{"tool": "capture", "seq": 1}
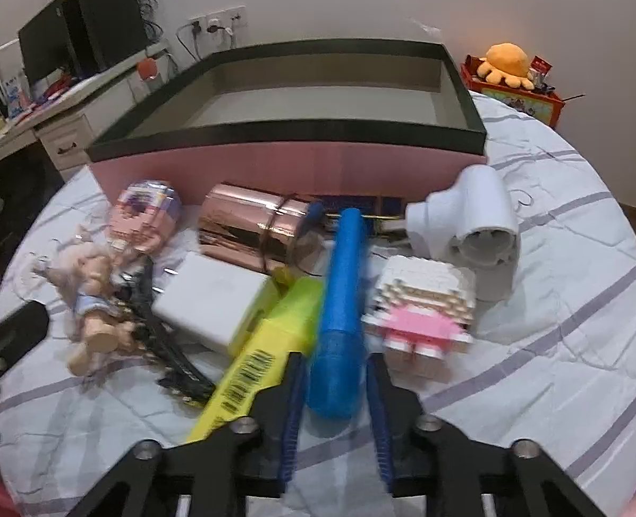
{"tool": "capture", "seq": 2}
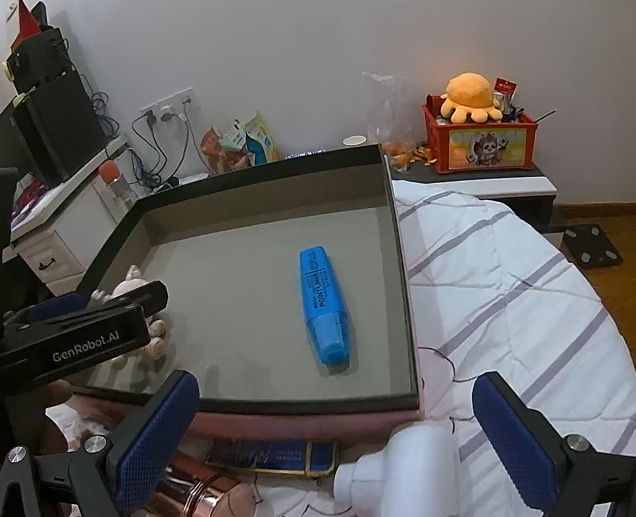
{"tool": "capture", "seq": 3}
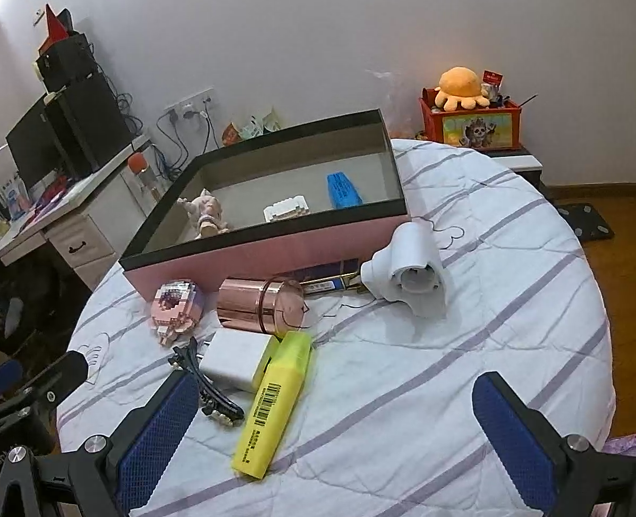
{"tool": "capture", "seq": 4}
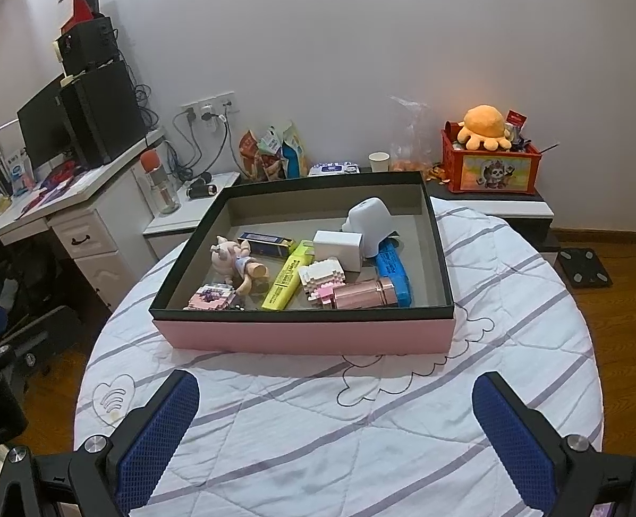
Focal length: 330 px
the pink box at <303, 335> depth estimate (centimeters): 27.4
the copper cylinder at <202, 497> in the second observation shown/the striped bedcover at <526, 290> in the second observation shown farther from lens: striped bedcover
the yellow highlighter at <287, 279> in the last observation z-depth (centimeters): 34.9
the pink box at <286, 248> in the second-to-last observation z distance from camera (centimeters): 26.3
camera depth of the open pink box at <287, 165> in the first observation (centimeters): 18.6
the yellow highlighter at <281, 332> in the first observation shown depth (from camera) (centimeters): 13.4
